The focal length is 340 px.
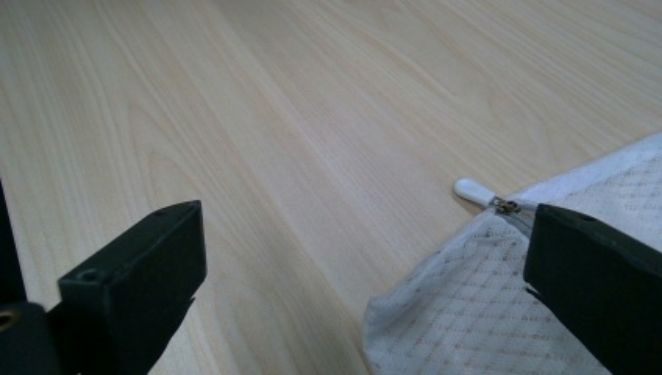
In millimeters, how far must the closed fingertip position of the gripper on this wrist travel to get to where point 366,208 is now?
49

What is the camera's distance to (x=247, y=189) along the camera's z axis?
166 mm

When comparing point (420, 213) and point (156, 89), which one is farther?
point (156, 89)

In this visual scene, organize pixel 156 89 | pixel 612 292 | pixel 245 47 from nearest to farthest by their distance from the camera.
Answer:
pixel 612 292, pixel 156 89, pixel 245 47

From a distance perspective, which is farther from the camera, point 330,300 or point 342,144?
point 342,144

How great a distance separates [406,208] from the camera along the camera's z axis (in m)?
0.161

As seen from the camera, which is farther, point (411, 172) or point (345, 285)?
point (411, 172)

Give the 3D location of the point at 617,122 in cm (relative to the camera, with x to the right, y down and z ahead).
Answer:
(16.1, -3.6, 18.9)

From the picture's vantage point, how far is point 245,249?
0.150m

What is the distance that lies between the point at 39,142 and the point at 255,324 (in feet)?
0.510

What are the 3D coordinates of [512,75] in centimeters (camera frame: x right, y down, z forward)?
(11.3, -6.9, 20.9)

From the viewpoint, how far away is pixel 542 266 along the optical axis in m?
0.083

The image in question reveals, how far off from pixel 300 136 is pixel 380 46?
3.59 inches

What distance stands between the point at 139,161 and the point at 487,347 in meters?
0.180

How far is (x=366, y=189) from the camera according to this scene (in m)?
0.166

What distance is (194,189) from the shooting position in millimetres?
166

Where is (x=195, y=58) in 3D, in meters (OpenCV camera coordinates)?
(-0.086, -0.082, 0.216)

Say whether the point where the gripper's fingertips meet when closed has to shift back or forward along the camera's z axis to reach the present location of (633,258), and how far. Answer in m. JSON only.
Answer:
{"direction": "back", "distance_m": 0.049}

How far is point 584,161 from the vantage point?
17.5cm

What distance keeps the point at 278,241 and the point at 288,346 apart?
0.143 feet

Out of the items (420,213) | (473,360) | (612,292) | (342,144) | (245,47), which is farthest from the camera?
(245,47)

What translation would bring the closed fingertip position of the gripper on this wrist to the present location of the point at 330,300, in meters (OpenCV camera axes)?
(-0.009, 0.040, 0.026)

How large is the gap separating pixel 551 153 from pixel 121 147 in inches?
8.97

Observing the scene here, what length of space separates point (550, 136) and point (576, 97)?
0.130 ft

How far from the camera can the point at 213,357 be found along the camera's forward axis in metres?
0.128

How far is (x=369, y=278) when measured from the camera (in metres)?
0.143

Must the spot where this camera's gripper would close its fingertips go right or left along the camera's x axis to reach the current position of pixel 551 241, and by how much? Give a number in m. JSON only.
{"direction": "right", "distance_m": 0.044}
